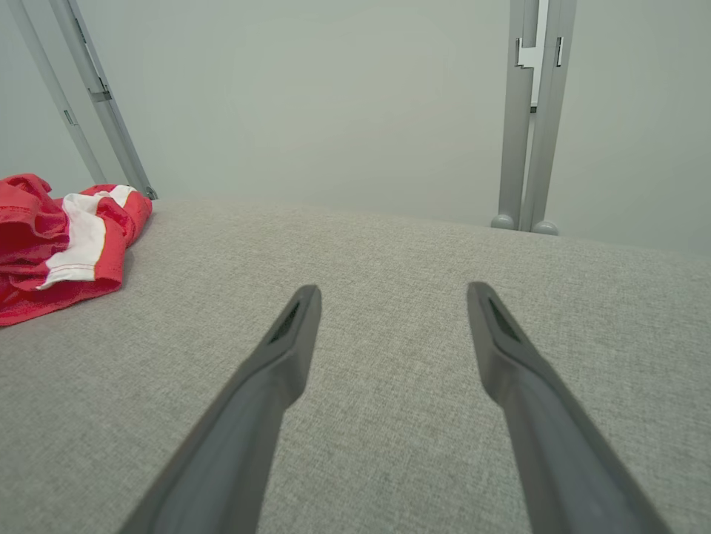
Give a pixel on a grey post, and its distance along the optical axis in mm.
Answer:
(532,119), 521 mm

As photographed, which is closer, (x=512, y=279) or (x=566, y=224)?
(x=512, y=279)

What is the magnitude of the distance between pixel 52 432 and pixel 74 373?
0.04 m

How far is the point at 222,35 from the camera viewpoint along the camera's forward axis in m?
0.72

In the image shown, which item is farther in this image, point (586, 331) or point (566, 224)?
point (566, 224)

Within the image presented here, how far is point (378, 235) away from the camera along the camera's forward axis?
1.053ft

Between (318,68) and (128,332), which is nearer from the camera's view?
(128,332)

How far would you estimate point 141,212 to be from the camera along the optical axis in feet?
1.37

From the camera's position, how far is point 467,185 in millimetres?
625

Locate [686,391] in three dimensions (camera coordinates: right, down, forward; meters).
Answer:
(0.144, 0.054, 0.147)

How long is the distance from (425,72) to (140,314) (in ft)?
1.72

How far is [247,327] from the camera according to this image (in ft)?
0.76

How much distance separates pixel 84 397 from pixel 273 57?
2.202 ft

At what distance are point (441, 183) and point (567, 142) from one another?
0.21 m

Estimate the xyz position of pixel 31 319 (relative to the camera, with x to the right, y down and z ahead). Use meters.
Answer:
(-0.244, 0.039, 0.286)

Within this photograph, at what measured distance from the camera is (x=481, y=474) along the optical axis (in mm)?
134

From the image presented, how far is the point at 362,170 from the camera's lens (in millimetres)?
719

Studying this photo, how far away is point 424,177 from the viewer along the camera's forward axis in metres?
0.66
